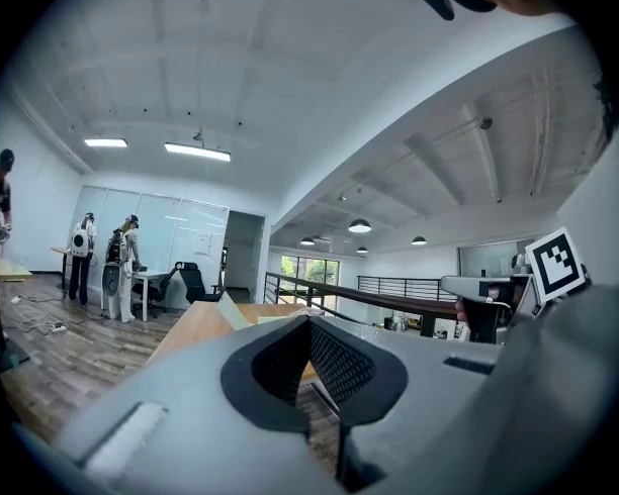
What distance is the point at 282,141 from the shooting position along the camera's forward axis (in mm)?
2675

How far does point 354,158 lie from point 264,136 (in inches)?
91.73

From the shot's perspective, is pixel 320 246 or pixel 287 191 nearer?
pixel 287 191

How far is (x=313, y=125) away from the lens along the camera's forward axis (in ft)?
7.382

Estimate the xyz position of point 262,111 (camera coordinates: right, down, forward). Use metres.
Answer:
(-0.806, -2.330, 1.988)

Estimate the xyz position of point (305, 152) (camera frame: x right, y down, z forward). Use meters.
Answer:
(-0.061, -1.709, 2.428)

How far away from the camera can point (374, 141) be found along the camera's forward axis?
993mm

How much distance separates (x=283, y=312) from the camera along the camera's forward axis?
1.166 m

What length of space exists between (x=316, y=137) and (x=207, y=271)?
326.9cm

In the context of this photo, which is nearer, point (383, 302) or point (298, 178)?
point (383, 302)

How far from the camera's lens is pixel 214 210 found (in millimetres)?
2972

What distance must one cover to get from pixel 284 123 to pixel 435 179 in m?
3.874

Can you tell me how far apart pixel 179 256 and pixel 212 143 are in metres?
2.482

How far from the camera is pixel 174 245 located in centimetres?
251.1

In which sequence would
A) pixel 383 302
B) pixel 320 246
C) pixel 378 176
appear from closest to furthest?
1. pixel 383 302
2. pixel 378 176
3. pixel 320 246

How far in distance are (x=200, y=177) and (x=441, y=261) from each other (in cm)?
794.4

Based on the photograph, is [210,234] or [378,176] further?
[378,176]

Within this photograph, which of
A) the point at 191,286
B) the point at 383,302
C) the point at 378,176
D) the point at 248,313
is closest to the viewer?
the point at 383,302

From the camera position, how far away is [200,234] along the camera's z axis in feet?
9.184

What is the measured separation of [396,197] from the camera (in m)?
4.080

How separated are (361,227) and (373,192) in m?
1.609

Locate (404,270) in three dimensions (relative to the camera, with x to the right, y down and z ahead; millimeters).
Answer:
(4032, 999, 5871)

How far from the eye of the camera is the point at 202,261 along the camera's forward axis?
2.778 meters
